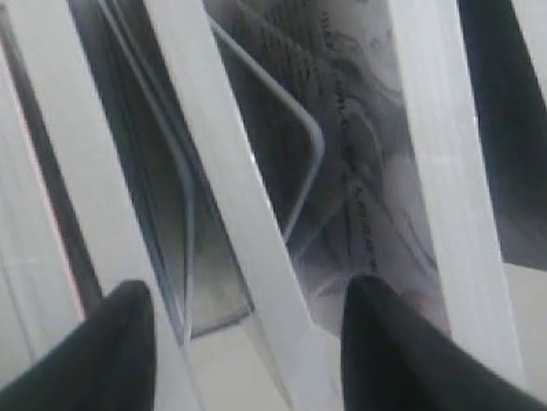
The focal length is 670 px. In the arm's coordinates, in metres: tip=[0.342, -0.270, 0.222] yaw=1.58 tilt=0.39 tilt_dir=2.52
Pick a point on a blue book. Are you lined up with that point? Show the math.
Blue book: at (117, 99)
Going straight down, the gripper lands at: (143, 218)
Offset right in the picture ≈ -0.012 m
Offset up in the picture ≈ 0.061 m
Picture right, in the arm's axes = (cos(yaw), sin(yaw)) = (cos(1.58), sin(1.58)) = (-0.009, 1.000)
Picture up, in the arm's axes = (-sin(yaw), cos(yaw)) = (-1.000, -0.009)
Move = offset right × picture right + offset up × picture up = -0.012 × (-0.009, 1.000) + 0.061 × (-1.000, -0.009) = (-0.061, -0.013) m
New position = tip + move = (0.342, -0.270) + (-0.061, -0.013) = (0.281, -0.283) m
Length of the move = √((-0.061)² + (-0.013)²) = 0.062 m
Lined up (within 0.02 m)? 0.062 ≥ 0.02, so no
